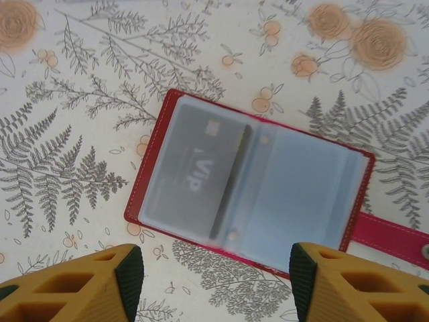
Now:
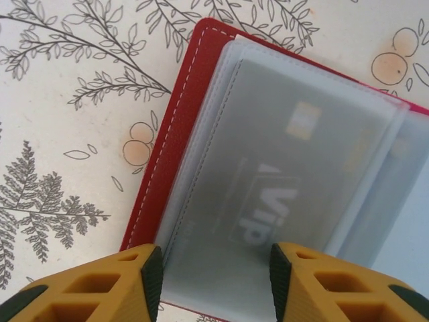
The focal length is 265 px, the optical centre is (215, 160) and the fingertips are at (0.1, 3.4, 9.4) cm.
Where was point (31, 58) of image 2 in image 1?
[99, 109]
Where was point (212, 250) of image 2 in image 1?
[176, 192]
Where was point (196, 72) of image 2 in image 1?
[167, 111]
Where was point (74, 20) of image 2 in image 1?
[118, 93]
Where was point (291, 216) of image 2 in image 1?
[211, 173]
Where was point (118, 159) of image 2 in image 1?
[134, 153]
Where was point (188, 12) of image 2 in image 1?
[167, 87]
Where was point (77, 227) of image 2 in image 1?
[112, 188]
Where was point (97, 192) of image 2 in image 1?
[123, 170]
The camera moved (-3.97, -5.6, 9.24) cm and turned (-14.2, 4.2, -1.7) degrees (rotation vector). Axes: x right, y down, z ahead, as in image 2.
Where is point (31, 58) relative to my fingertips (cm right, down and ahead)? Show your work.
Match in image 1: (99, 109)
Lens distortion: small
With the camera's turn undone = (99, 109) rotated by (14.2, -4.2, 1.7) degrees = (66, 28)
Shift in x = 66 - 31 = 35 px
Pixels from centre = 66 - 215 = -149 px
Depth = (focal length * move right - pixels from centre * move ahead) / shift = (265 * (-3.97) - (-149) * 9.24) / 35 = (-1052.05 - (-1376.76)) / 35 = 324.71 / 35 = 9.3 cm
Right of the camera = (x - centre x) * depth / focal length = (31 - 215) * 9.3 / 265 = -6.5 cm
Down from the camera = (y - centre y) * depth / focal length = (58 - 160) * 9.3 / 265 = -3.6 cm
Offset = (right, down, depth) - fingertips = (-6.5, -3.6, 9.3) - (0.1, 3.4, 9.4) = (-6.6, -7.0, -0.1) cm
If I closed now, would that point be between the fingertips? no
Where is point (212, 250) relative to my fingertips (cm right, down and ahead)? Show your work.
Match in image 1: (176, 192)
Lens distortion: small
With the camera's turn undone = (176, 192) rotated by (14.2, -4.2, 1.7) degrees = (156, 124)
Shift in y = 124 - 250 = -126 px
Pixels from centre = 124 - 160 = -36 px
Depth = (focal length * move down - pixels from centre * move ahead) / shift = (265 * (-5.6) - (-36) * 9.24) / (-126) = (-1484 - (-332.64)) / (-126) = -1151.36 / (-126) = 9.1 cm
Right of the camera = (x - centre x) * depth / focal length = (212 - 215) * 9.1 / 265 = -0.1 cm
Down from the camera = (y - centre y) * depth / focal length = (250 - 160) * 9.1 / 265 = 3.1 cm
Offset = (right, down, depth) - fingertips = (-0.1, 3.1, 9.1) - (0.1, 3.4, 9.4) = (-0.2, -0.3, -0.3) cm
If I closed now, would that point be between the fingertips? yes
